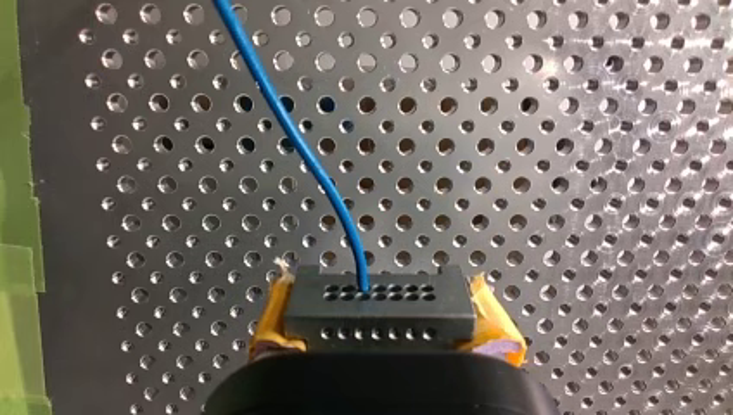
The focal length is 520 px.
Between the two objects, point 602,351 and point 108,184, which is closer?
point 108,184

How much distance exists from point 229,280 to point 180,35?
0.124m

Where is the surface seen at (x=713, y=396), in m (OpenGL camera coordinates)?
(0.206, -0.105, -0.311)

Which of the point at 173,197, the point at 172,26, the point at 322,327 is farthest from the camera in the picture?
the point at 173,197

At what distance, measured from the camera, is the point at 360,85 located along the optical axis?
0.253m

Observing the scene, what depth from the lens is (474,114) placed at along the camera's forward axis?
25.9 cm

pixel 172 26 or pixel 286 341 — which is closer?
pixel 286 341

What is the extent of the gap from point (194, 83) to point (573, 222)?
0.205 meters

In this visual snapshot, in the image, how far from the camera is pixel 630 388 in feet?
1.007

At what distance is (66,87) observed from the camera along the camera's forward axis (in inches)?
9.76

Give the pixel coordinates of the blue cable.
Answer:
(282, 113)

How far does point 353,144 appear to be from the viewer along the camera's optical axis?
261mm

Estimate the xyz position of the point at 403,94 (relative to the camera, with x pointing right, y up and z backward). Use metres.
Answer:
(0.017, 0.063, -0.255)

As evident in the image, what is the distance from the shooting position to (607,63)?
0.860 feet

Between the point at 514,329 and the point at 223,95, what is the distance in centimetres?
18.9

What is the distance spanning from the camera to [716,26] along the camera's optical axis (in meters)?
0.252

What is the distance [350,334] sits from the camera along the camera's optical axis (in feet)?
0.370

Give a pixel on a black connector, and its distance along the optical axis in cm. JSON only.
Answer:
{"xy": [381, 303], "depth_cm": 11.5}

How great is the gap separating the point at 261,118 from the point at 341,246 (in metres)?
0.077
